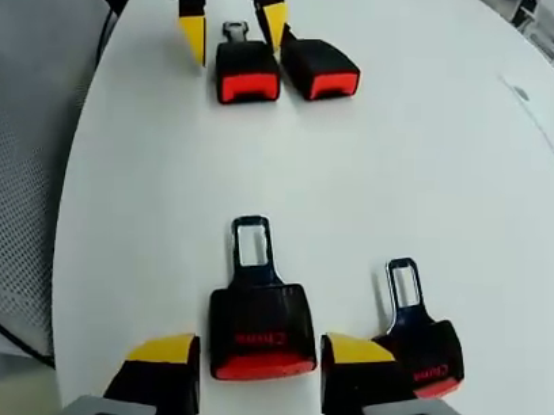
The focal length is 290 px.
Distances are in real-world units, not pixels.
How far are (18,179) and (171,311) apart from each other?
0.514ft

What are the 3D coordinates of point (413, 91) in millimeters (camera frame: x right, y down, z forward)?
(155, -130, 280)

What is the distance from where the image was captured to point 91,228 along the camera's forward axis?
161mm

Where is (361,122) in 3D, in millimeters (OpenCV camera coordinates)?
(75, -74, 238)

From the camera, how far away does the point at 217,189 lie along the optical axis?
187 millimetres

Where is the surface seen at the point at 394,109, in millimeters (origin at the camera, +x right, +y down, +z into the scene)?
(117, -97, 256)

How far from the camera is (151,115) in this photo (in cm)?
21.6

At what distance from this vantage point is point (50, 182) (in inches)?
7.33

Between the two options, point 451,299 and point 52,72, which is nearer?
point 451,299

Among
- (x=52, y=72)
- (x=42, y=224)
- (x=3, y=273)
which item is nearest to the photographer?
(x=3, y=273)

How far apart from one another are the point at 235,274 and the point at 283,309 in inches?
1.33

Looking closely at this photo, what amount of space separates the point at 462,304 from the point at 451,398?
6.6 cm

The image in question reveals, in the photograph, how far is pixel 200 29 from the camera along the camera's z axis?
7.93 inches

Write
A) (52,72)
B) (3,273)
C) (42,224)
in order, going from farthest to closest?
1. (52,72)
2. (42,224)
3. (3,273)

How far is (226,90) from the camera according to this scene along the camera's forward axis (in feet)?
0.70

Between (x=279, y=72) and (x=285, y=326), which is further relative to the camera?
(x=279, y=72)

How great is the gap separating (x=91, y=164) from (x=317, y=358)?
203 millimetres

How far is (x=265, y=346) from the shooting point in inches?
4.76

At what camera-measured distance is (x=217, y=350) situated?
0.397 ft

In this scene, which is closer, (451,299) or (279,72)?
(451,299)

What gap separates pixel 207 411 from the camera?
0.393ft

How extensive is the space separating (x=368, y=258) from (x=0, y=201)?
9.87 inches

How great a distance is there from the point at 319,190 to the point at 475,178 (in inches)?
6.55
